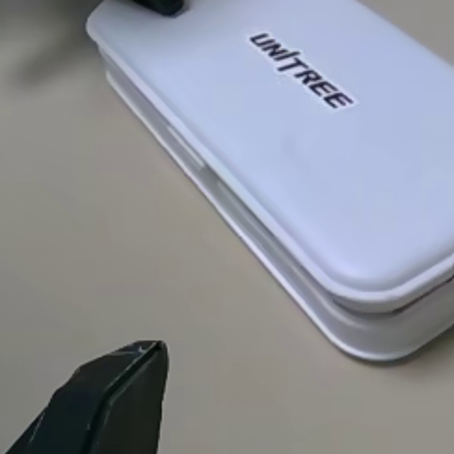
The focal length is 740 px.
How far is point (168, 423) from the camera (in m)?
0.20
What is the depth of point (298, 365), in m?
0.21
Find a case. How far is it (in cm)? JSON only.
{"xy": [333, 142], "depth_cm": 22.2}
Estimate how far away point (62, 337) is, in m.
0.23
